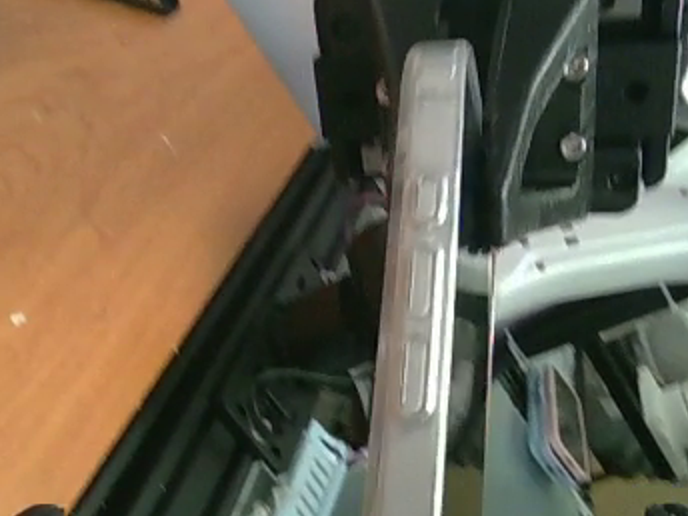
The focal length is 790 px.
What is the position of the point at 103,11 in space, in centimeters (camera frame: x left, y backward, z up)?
(16.9, -54.9, 17.3)

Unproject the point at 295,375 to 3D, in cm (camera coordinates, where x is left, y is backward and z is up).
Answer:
(3.3, -53.0, -7.9)

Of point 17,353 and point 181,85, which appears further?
point 181,85

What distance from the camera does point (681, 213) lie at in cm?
47.4

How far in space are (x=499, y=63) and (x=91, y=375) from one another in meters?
0.305

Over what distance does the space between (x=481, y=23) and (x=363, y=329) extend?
32.9 cm

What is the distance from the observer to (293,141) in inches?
28.44

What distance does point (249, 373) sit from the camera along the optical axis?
0.507 meters

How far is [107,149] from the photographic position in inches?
19.39

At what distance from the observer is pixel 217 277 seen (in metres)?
0.538

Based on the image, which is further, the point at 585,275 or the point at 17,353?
the point at 585,275

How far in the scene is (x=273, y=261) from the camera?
597 mm

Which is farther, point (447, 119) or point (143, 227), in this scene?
point (143, 227)

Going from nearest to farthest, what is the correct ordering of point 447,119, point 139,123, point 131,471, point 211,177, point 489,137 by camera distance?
point 447,119
point 489,137
point 131,471
point 139,123
point 211,177

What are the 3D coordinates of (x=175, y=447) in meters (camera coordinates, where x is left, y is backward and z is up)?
(0.094, -0.435, -0.105)

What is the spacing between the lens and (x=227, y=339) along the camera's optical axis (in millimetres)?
513

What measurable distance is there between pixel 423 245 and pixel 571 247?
37.3 cm

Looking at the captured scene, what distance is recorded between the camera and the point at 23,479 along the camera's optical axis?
349 mm

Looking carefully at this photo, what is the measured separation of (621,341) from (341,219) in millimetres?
921

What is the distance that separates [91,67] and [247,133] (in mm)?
167

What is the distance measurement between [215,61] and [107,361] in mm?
327

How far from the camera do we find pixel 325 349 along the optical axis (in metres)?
0.520

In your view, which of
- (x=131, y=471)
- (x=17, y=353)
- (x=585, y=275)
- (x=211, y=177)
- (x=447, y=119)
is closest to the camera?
(x=447, y=119)
